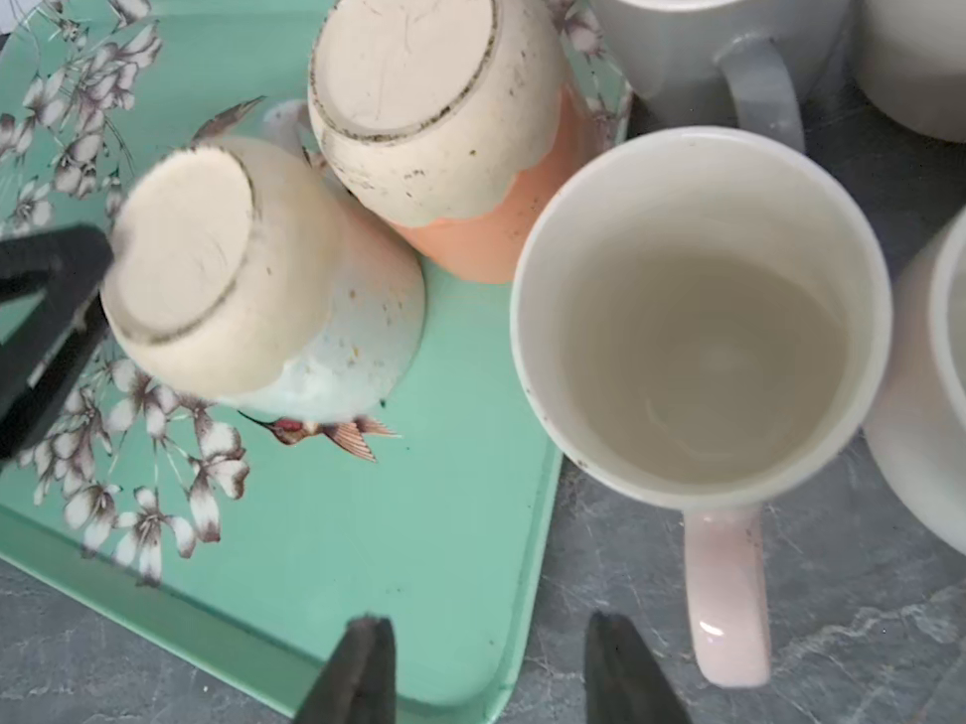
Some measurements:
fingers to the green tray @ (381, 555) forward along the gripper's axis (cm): 12.5
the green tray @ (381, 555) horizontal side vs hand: left
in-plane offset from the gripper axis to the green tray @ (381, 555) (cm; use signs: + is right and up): (-4.4, -12.3)
